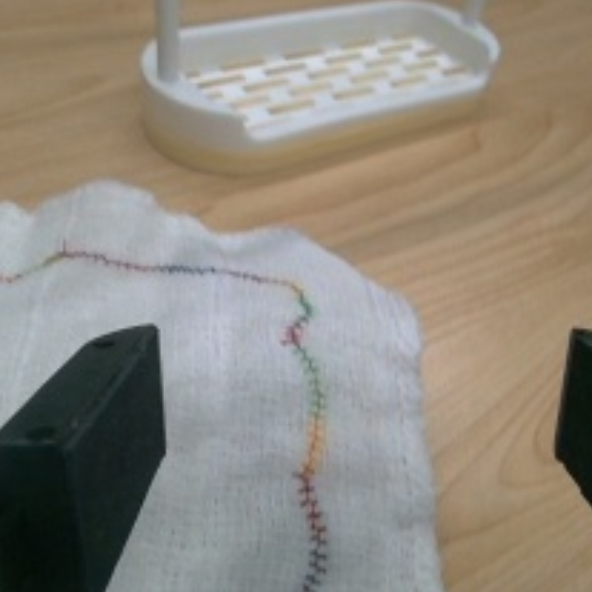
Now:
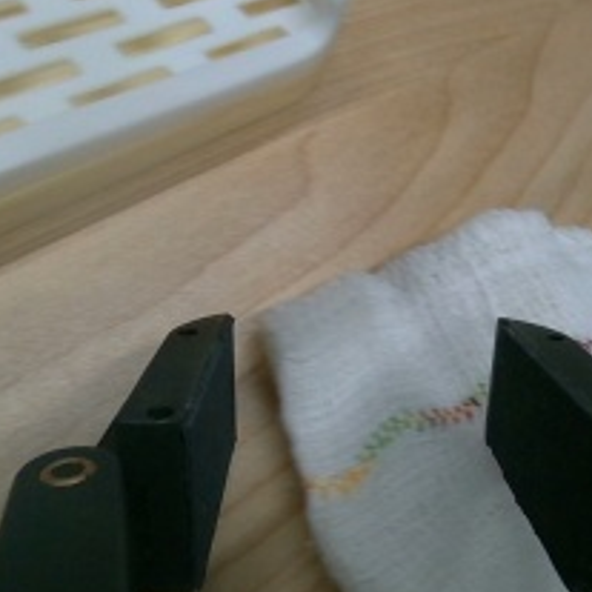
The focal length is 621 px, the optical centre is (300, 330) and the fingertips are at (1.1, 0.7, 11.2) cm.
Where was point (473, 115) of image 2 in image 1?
[565, 126]
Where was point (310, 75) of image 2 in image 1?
[474, 100]
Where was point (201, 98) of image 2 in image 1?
[409, 103]
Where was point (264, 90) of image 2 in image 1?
[453, 102]
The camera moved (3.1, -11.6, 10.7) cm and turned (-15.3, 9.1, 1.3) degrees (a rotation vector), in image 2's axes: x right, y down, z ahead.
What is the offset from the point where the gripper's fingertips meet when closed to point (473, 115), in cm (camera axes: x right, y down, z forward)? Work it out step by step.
Match in image 1: (565, 126)
Lens distortion: small
Corrected for the turn = (565, 126) rotated by (15.3, -9.1, -1.3) degrees = (475, -68)
Disparity in y = -68 - 115 = -183 px
Pixels from centre = -68 - 330 = -398 px
Depth = (focal length × move down - pixels from centre × move ahead) / disparity = (621 × (-11.6) - (-398) × 10.7) / (-183) = (-7203.6 - (-4258.6)) / (-183) = -2945 / (-183) = 16.1 cm
Right of the camera = (x - centre x) × depth / focal length = (473 - 300) × 16.1 / 621 = 4.5 cm
Down from the camera = (y - centre y) × depth / focal length = (115 - 330) × 16.1 / 621 = -5.6 cm
From the fingertips = (right, down, depth) - fingertips = (4.5, -5.6, 16.1) - (1.1, 0.7, 11.2) = (3.4, -6.3, 4.9) cm
Would closing now pinch that exact spot? no
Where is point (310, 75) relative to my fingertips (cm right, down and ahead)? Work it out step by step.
Match in image 1: (474, 100)
Lens distortion: small
Corrected for the turn = (474, 100) rotated by (15.3, -9.1, -1.3) degrees = (381, -106)
Disparity in y = -106 - 75 = -181 px
Pixels from centre = -106 - 330 = -436 px
Depth = (focal length × move down - pixels from centre × move ahead) / disparity = (621 × (-11.6) - (-436) × 10.7) / (-181) = (-7203.6 - (-4665.2)) / (-181) = -2538.4 / (-181) = 14.0 cm
Right of the camera = (x - centre x) × depth / focal length = (310 - 300) × 14.0 / 621 = 0.2 cm
Down from the camera = (y - centre y) × depth / focal length = (75 - 330) × 14.0 / 621 = -5.7 cm
From the fingertips = (right, down, depth) - fingertips = (0.2, -5.7, 14.0) - (1.1, 0.7, 11.2) = (-0.9, -6.4, 2.8) cm
Would closing now pinch that exact spot? no
